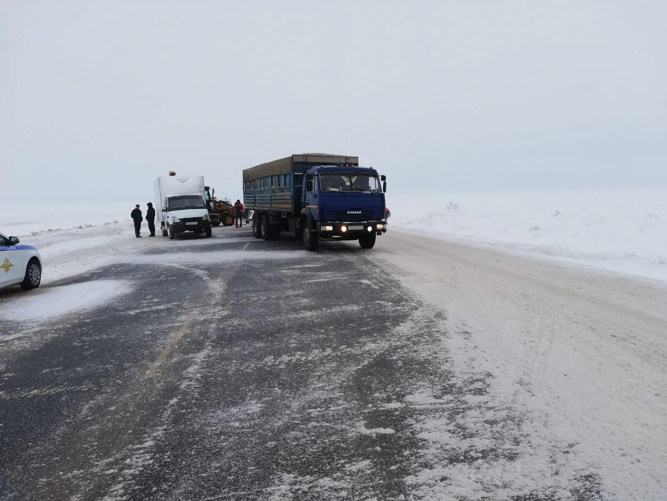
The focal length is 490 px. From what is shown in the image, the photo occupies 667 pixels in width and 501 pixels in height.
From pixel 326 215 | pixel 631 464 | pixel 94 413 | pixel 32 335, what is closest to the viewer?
pixel 631 464

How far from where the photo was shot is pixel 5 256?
9.27 m

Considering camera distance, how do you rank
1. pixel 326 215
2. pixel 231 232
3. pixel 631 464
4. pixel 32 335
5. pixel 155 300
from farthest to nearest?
1. pixel 231 232
2. pixel 326 215
3. pixel 155 300
4. pixel 32 335
5. pixel 631 464

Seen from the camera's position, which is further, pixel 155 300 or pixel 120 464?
pixel 155 300

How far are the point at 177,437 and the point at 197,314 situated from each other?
13.4 ft

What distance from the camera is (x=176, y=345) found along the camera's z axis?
5773mm

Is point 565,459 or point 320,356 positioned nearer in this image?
point 565,459

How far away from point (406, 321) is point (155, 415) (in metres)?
3.74

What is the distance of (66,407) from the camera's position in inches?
159

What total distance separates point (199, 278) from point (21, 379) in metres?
6.36

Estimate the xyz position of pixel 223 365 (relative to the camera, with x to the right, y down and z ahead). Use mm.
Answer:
(-1121, 1174, 5008)

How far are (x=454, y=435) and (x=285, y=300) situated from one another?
518 cm

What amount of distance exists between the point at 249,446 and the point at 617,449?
8.00 ft

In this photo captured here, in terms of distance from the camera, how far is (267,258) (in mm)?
14656

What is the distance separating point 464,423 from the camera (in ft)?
11.9

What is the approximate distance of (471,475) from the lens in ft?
9.72

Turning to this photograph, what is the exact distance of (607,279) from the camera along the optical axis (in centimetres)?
1010

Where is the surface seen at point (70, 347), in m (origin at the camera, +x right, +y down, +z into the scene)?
(-3.11, 1.15, 5.81)

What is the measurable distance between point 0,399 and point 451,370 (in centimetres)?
406

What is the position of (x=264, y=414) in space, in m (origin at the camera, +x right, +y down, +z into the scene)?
(-0.54, 1.28, 3.85)

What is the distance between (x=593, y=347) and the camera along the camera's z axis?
5.45 metres

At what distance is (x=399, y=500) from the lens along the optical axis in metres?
2.73

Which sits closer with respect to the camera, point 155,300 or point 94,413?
point 94,413
